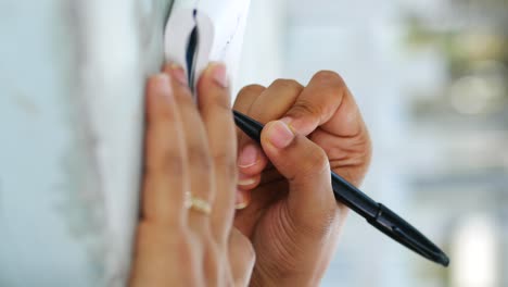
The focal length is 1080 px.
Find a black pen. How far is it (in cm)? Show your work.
Position in the image: (366, 207)
Opposite edges: (233, 113), (448, 263)
Size in the image = √((448 - 233)² + (263 - 113)²) = 262 px
Physical size ≈ 12.3 cm
Distance from the camera = focal length × physical size / size in the image = 1080 × 12.3 / 262 = 50.7 cm
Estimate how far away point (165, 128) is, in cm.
35.6
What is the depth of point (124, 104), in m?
0.340
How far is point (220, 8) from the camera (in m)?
0.385
